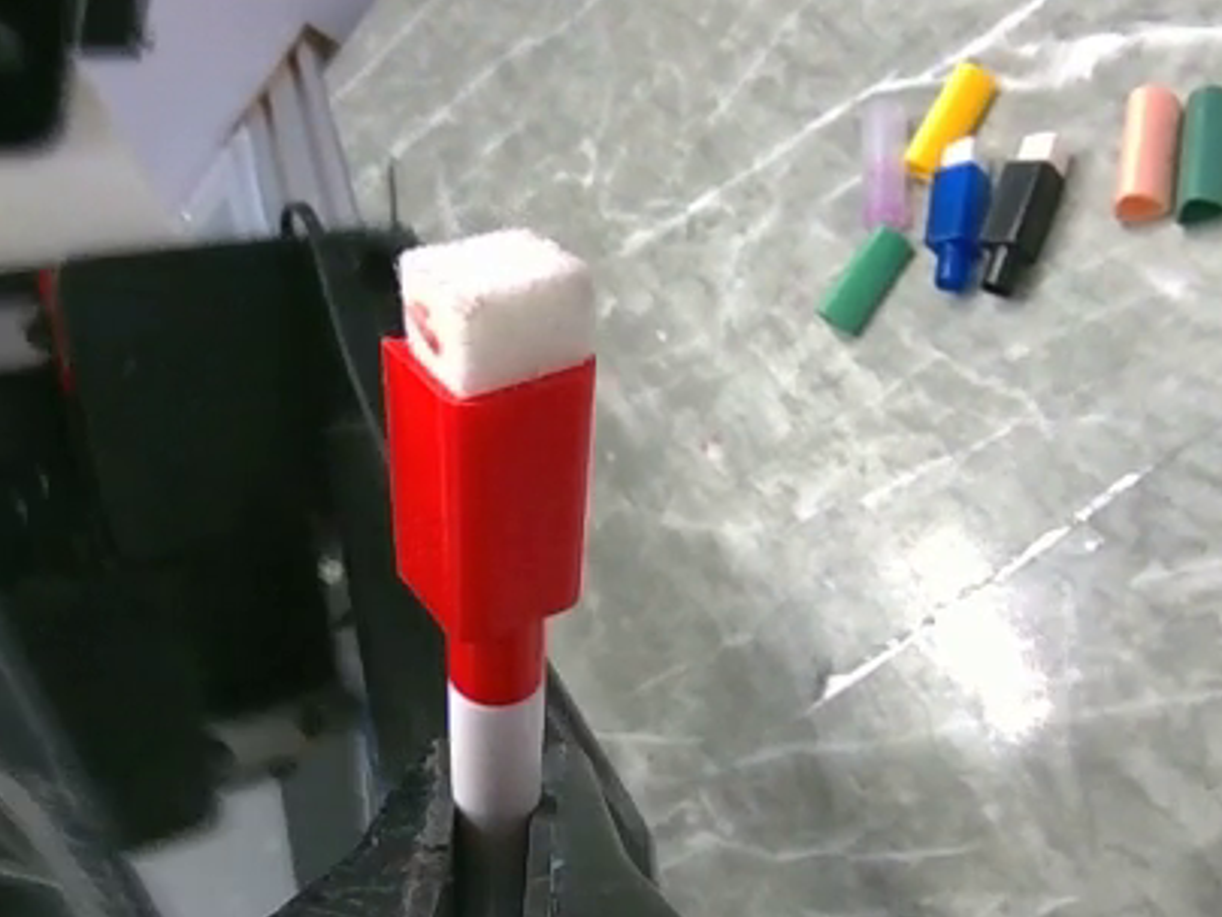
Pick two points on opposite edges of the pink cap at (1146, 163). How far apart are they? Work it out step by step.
Actual span ≈ 3.4 cm
Edges: (1141, 221), (1155, 85)
Apparent span = √((1155 − 1141)² + (221 − 85)²) = 137 px
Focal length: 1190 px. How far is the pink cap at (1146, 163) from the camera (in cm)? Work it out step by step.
Depth = focal length × actual span ÷ apparent span = 1190 × 3.4 ÷ 137 = 29.5 cm
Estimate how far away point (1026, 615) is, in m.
0.287
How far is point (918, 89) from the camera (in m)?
0.352
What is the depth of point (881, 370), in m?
0.337
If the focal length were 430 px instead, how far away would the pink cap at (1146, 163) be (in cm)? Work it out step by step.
Depth = focal length × actual span ÷ apparent span = 430 × 3.4 ÷ 137 = 10.7 cm
